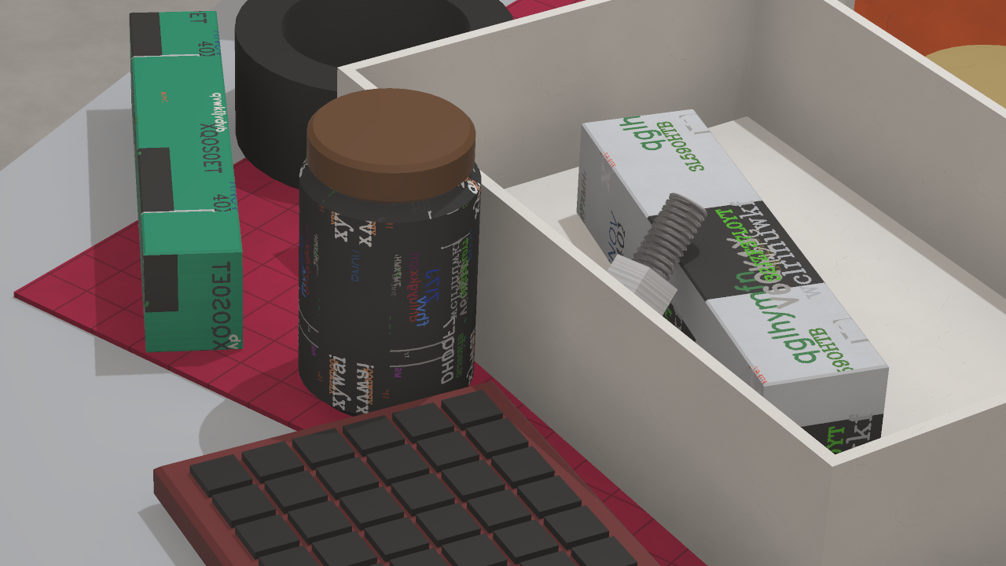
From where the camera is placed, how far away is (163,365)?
47.09 inches

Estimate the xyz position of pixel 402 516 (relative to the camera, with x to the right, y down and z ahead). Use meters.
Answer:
(-0.033, 0.078, 1.095)

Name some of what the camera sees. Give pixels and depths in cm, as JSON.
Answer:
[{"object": "box", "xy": [185, 185], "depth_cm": 121.9}]

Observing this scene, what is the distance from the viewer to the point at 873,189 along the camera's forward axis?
4.270ft

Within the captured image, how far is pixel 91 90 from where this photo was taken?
9.172 ft

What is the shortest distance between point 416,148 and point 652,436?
0.416ft

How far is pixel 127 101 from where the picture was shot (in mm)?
1364

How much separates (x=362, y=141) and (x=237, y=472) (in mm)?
120

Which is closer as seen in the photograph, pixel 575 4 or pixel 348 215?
pixel 348 215

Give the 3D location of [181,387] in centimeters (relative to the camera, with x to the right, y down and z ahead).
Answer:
(-11.6, 3.8, 118.6)

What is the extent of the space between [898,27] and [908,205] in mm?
1358

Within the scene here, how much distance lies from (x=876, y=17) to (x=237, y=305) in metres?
1.503

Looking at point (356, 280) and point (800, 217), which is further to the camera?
point (800, 217)

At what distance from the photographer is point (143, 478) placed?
44.79 inches

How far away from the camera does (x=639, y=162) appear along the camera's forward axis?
1244 millimetres

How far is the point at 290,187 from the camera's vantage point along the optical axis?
1305mm

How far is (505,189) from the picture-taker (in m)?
1.304

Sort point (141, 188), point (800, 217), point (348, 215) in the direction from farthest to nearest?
point (800, 217) → point (141, 188) → point (348, 215)
